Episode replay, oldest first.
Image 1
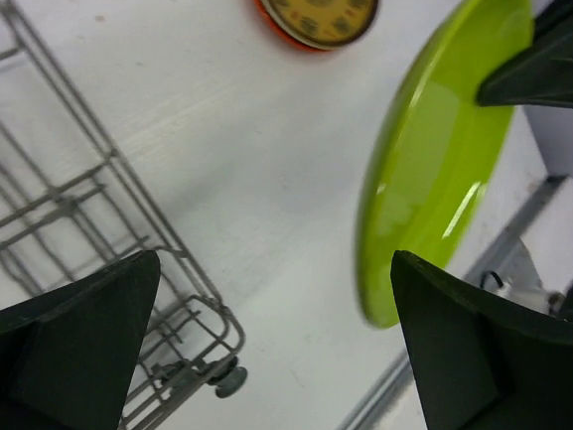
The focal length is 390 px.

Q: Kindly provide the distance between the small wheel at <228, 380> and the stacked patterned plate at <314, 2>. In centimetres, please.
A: Approx. 37.8 cm.
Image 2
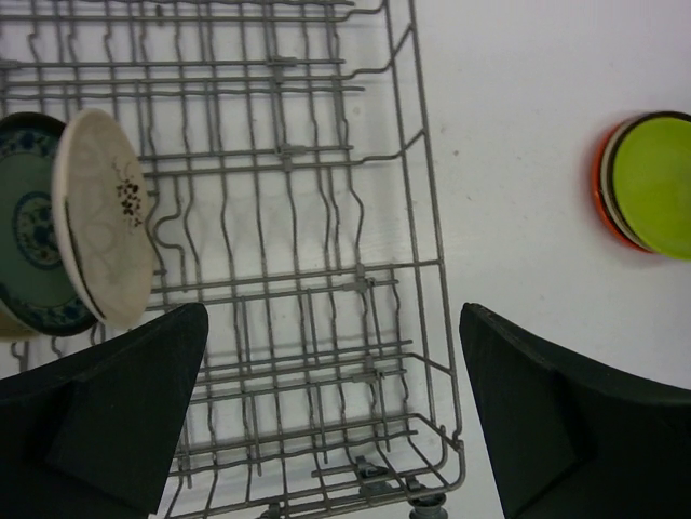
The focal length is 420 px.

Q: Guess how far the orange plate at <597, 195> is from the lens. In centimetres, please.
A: Approx. 43.1 cm.
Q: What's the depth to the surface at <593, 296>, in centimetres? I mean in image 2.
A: Approx. 44.1 cm.
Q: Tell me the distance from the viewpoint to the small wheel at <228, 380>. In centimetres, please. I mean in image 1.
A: Approx. 28.9 cm.
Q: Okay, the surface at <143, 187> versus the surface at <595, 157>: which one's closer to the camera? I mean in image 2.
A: The surface at <143, 187>.
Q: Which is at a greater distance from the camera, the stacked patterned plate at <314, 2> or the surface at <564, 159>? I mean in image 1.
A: The surface at <564, 159>.
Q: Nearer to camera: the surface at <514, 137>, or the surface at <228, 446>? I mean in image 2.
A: The surface at <228, 446>.
